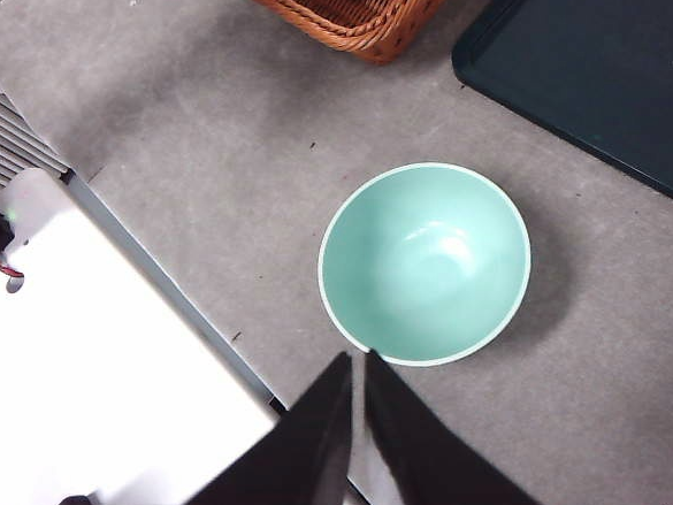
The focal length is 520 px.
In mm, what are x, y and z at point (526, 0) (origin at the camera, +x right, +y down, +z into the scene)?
(142, -189, 383)

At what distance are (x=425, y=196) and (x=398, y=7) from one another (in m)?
0.129

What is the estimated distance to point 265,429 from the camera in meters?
0.346

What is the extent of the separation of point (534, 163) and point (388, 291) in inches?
5.14

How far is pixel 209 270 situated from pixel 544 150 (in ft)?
0.847

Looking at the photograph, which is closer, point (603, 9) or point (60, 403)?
point (603, 9)

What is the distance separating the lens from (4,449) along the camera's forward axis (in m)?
0.411

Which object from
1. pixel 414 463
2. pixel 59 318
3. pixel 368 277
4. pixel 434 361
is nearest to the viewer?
pixel 414 463

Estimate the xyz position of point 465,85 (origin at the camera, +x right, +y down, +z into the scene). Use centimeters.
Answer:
(9.6, -12.4, 38.2)

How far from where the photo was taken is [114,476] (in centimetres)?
37.0

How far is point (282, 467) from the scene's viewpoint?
0.076 metres

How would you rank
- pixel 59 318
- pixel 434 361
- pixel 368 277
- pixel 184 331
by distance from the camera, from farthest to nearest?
pixel 59 318 → pixel 184 331 → pixel 368 277 → pixel 434 361

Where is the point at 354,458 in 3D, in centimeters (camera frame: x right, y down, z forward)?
(1.1, 12.6, 32.1)

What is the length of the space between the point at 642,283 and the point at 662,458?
9.5 centimetres

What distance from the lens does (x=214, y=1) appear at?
509 mm

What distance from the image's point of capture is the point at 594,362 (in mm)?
292

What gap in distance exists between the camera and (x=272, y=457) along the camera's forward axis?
79 mm

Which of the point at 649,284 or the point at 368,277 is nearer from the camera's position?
the point at 649,284

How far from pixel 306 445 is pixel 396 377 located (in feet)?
0.099

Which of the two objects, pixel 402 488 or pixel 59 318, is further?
pixel 59 318

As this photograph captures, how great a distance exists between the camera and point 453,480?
71 mm

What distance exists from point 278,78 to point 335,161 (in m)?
0.105

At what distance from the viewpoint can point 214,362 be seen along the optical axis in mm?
377
